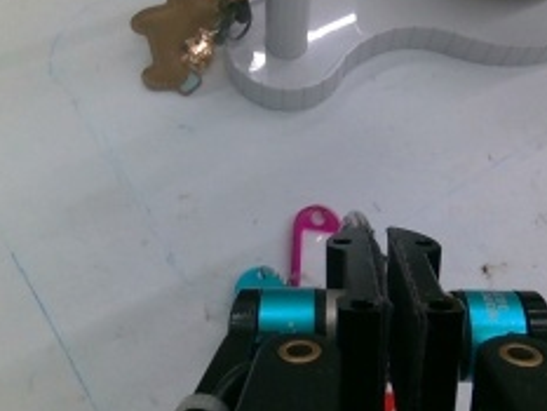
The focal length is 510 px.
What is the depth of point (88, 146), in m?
0.227
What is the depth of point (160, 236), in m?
0.219
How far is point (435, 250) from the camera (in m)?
0.107
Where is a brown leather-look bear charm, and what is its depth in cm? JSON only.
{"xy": [174, 24], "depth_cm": 23.1}
